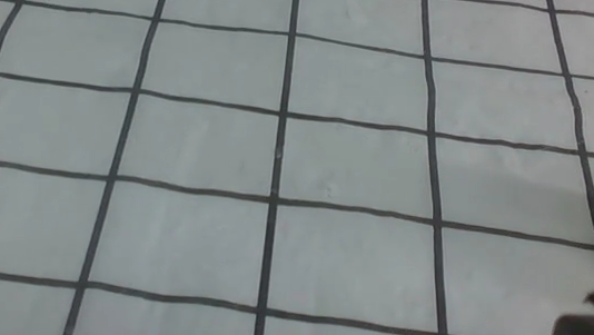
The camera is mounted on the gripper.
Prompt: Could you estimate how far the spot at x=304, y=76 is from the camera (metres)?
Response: The camera's distance to the spot at x=304, y=76 comes out to 0.334 meters.

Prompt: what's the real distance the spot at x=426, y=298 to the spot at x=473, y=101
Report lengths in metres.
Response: Measured in 3D, the distance from the spot at x=426, y=298 to the spot at x=473, y=101 is 0.088 meters.

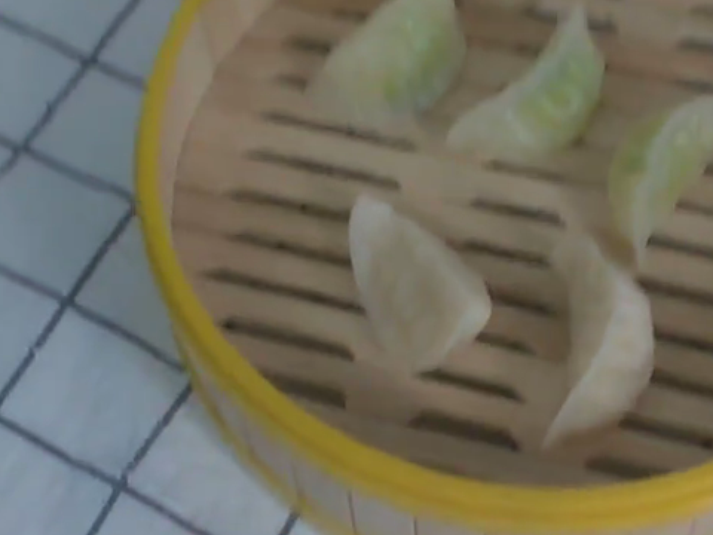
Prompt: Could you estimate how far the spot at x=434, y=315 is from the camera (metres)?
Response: The camera's distance to the spot at x=434, y=315 comes out to 0.378 meters.

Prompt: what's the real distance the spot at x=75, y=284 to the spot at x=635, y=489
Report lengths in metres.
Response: Measured in 3D, the distance from the spot at x=75, y=284 to the spot at x=635, y=489 is 0.204 meters.

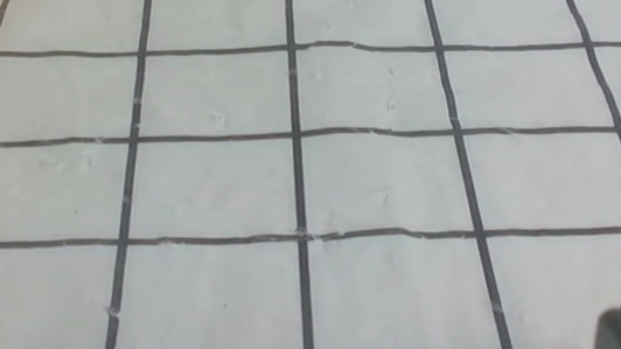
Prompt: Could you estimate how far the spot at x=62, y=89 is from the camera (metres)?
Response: The camera's distance to the spot at x=62, y=89 comes out to 0.320 meters.

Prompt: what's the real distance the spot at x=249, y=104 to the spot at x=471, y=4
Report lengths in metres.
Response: Measured in 3D, the distance from the spot at x=249, y=104 to the spot at x=471, y=4 is 0.087 meters.

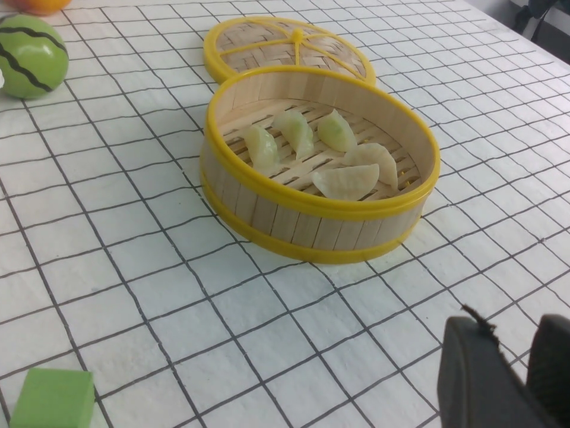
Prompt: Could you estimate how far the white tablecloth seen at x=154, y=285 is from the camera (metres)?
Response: The camera's distance to the white tablecloth seen at x=154, y=285 comes out to 0.404 meters.

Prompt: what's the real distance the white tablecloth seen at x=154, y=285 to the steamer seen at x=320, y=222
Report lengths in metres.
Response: Measured in 3D, the distance from the white tablecloth seen at x=154, y=285 to the steamer seen at x=320, y=222 is 0.135 meters.

